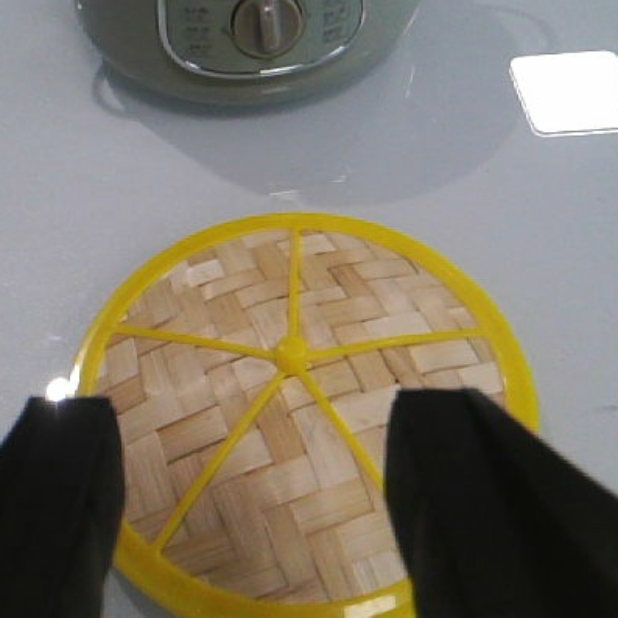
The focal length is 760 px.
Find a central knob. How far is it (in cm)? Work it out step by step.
Position in the image: (268, 22)
Endpoints: (232, 24), (302, 24)
Size in the image = 302 - 232 = 70 px
Actual size ≈ 4.0 cm
Depth = focal length * actual size / size in the image = 760 * 4.0 / 70 = 43.4 cm
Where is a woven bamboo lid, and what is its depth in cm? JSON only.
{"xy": [256, 352], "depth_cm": 36.2}
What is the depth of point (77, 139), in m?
0.512
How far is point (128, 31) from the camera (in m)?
0.472
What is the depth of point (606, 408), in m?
0.372
